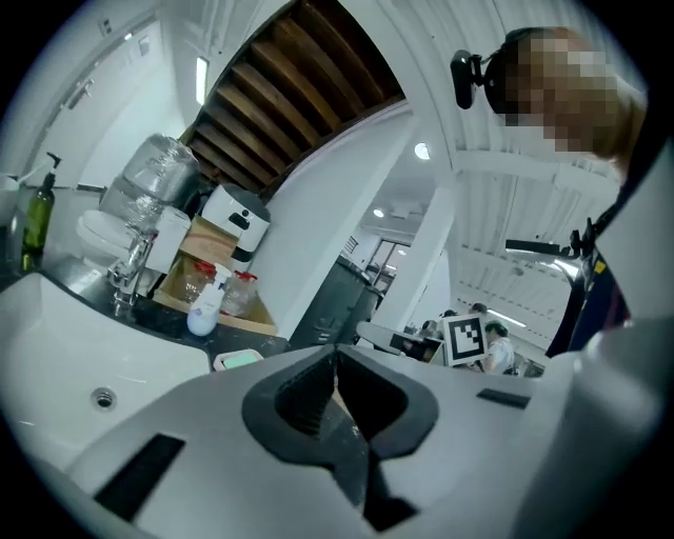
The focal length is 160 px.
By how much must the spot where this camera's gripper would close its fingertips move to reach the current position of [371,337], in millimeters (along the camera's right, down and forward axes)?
(40, 45, 98)

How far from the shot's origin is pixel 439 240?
1331mm

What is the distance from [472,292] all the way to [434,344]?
5.033m

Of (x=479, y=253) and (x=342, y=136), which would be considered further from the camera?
(x=479, y=253)

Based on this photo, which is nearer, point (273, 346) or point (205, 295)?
point (205, 295)

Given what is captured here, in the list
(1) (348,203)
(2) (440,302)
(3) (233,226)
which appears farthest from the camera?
(2) (440,302)

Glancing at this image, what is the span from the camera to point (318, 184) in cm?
130.8

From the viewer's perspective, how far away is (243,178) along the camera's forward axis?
177.6cm

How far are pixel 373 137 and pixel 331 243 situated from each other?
1.118 m

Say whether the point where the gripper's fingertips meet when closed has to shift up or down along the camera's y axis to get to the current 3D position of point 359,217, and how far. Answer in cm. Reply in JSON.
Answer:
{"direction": "up", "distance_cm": 34.4}

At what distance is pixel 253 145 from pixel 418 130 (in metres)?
1.704

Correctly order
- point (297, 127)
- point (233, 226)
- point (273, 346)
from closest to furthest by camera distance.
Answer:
point (273, 346)
point (233, 226)
point (297, 127)

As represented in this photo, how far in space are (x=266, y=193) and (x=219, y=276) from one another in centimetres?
218.4

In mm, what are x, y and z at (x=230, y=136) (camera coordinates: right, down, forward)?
(-1212, -1493, 1298)

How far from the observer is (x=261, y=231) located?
1271mm

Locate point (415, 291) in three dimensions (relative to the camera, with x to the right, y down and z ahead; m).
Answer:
(0.680, 0.210, 1.276)

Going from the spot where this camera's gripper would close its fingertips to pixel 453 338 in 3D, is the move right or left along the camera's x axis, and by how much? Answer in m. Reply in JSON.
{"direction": "right", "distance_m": 0.144}

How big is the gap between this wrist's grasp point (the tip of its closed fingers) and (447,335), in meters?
0.154

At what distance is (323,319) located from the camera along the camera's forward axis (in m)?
1.163

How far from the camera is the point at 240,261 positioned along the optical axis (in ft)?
3.861

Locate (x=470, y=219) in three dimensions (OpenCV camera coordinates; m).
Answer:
(1.984, -0.703, 1.896)

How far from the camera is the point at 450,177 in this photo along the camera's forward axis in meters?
1.319

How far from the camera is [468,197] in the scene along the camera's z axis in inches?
63.64

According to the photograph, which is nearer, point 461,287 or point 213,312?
point 213,312

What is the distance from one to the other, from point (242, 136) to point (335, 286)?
1.887 metres

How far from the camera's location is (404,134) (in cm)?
94.0

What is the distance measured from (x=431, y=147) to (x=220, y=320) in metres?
1.989
